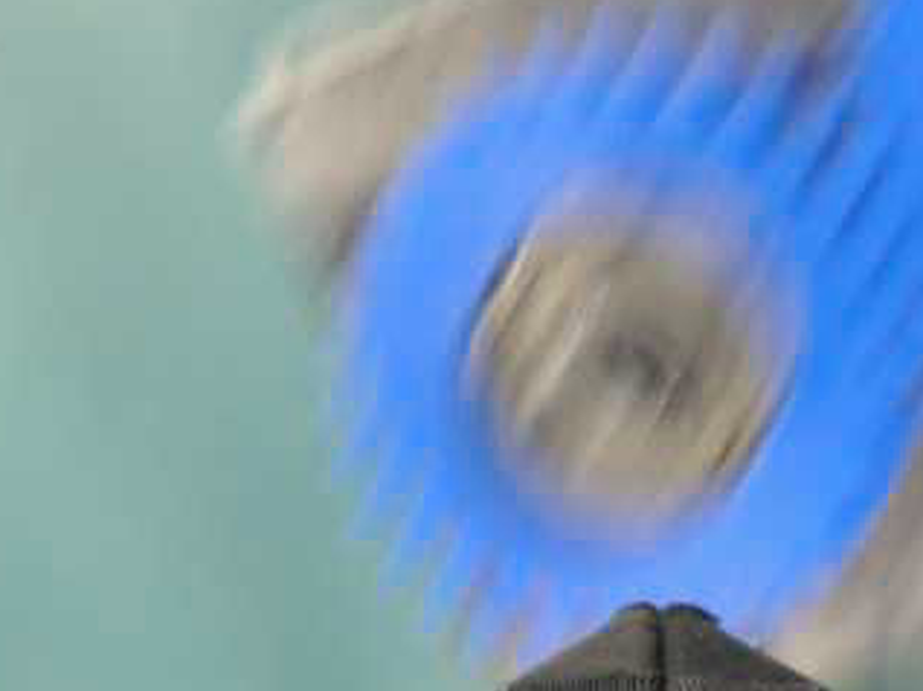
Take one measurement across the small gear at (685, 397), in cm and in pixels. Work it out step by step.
True size ≈ 6.3 cm
Edges: (438, 128), (841, 566)
Size in pixels = √((841 - 438)² + (566 - 128)²) = 595 px
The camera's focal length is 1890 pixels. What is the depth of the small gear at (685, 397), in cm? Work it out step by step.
Depth = focal length × true size / size in pixels = 1890 × 6.3 / 595 = 20.0 cm
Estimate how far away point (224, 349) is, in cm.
27.7
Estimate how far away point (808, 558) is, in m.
0.201
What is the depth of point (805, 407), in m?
0.198
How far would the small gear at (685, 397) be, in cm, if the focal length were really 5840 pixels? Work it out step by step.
Depth = focal length × true size / size in pixels = 5840 × 6.3 / 595 = 61.8 cm
